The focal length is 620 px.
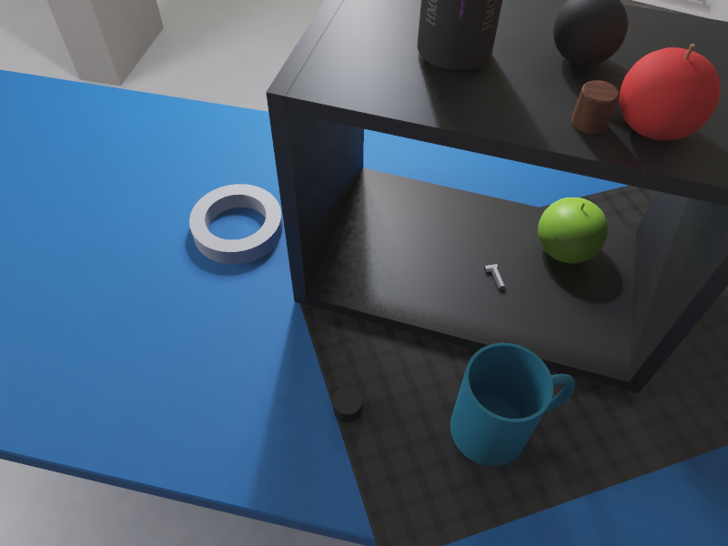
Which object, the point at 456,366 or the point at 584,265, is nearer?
the point at 456,366

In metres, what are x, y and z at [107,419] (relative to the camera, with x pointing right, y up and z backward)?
(-0.263, -0.150, -0.639)

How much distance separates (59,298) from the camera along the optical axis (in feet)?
2.387

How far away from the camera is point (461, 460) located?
0.618 metres

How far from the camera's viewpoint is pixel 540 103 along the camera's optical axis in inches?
19.24

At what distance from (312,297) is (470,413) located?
241 millimetres

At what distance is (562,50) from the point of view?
1.645 ft

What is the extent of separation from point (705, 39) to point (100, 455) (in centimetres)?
68.3

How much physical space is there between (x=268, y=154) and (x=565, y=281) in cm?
43.7

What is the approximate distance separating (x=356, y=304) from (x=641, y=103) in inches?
14.74

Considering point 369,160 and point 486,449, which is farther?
point 369,160

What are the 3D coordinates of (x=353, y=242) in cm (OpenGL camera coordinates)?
(-1.3, 3.7, -76.3)

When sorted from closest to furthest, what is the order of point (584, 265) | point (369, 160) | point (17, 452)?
point (17, 452), point (584, 265), point (369, 160)

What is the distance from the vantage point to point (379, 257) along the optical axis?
75.0 centimetres

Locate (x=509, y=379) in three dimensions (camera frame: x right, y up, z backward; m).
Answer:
(0.145, -0.107, -0.620)

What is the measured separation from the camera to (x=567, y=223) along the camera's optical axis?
698mm

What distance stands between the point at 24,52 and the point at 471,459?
212.1 cm

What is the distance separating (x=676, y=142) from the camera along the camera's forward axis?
463 mm

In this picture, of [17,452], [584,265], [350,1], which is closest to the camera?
[350,1]

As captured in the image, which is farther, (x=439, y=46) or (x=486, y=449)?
(x=486, y=449)

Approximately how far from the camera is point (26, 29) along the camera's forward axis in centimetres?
215.1

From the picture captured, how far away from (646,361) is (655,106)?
28.9 cm

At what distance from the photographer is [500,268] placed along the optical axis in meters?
0.742
